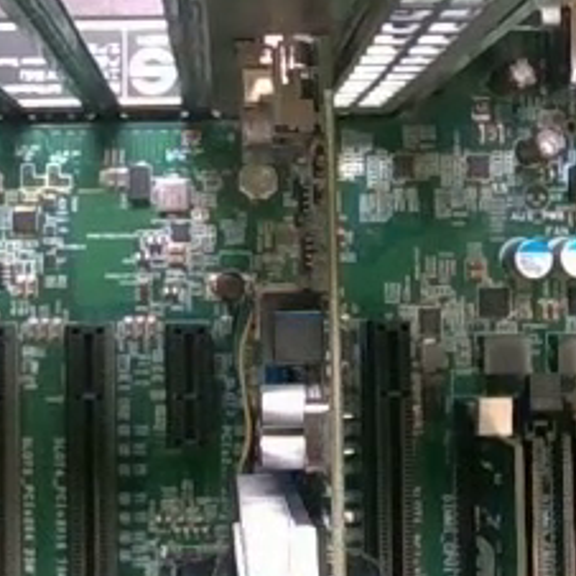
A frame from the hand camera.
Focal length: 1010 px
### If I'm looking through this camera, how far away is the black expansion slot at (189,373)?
20.6 cm

